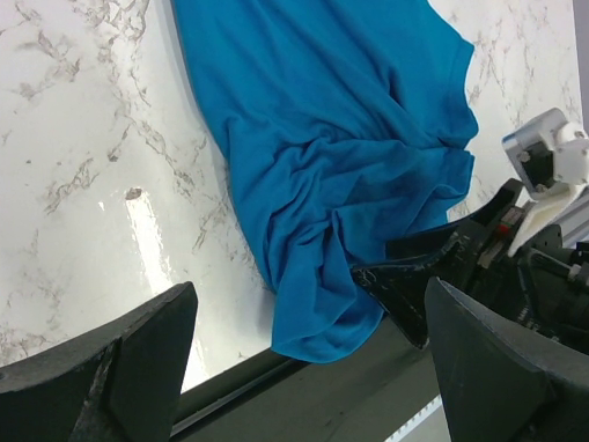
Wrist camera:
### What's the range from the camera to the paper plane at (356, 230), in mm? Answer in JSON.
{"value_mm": null}

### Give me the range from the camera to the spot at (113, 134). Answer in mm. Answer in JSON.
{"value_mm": 282}

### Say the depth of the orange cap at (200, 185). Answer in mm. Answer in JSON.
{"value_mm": null}

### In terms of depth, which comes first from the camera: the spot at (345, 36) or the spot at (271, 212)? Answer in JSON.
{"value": "spot at (271, 212)"}

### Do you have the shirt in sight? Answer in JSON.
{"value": true}

